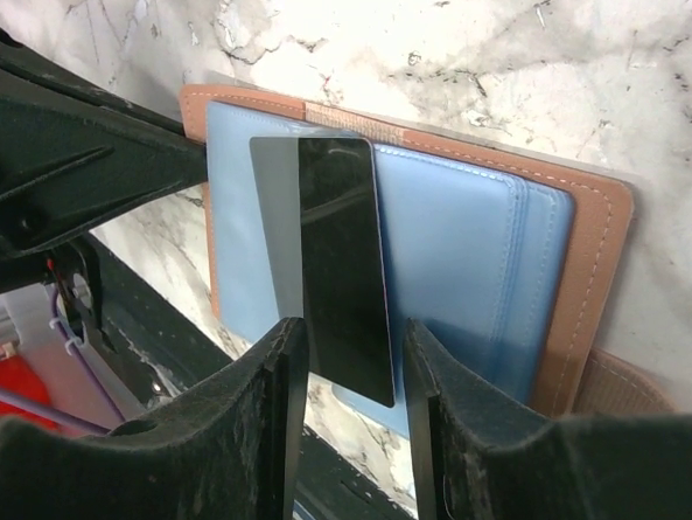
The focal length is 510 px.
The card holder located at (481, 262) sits 123 mm from the camera.
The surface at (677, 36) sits 88 mm from the camera.
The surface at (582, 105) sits 103 mm from the camera.
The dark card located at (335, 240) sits 156 mm from the camera.
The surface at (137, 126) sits 182 mm from the camera.
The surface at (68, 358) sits 535 mm from the camera.
